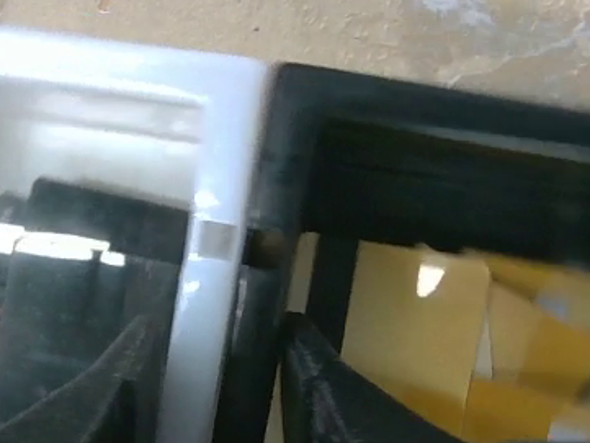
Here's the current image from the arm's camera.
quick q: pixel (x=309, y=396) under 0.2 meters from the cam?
Yes.
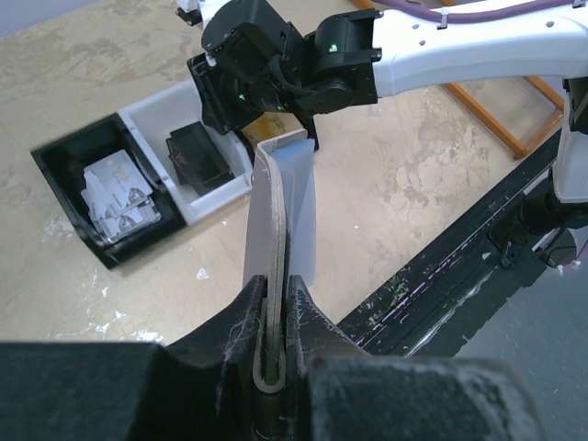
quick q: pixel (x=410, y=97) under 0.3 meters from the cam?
No.
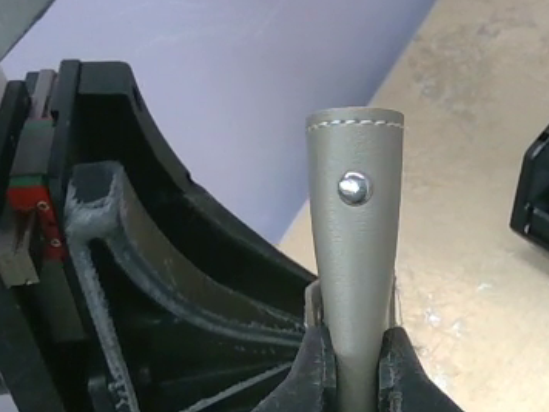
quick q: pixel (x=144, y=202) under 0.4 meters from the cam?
Yes.
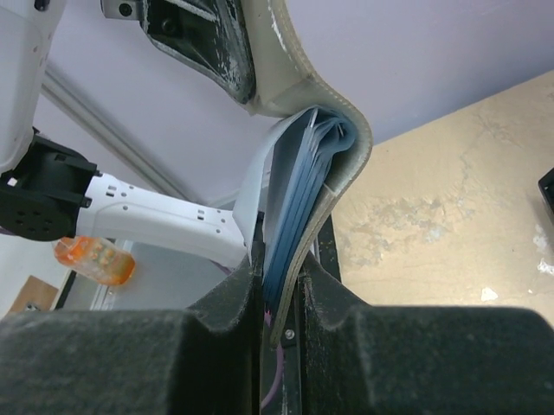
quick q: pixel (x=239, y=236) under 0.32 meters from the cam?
No.
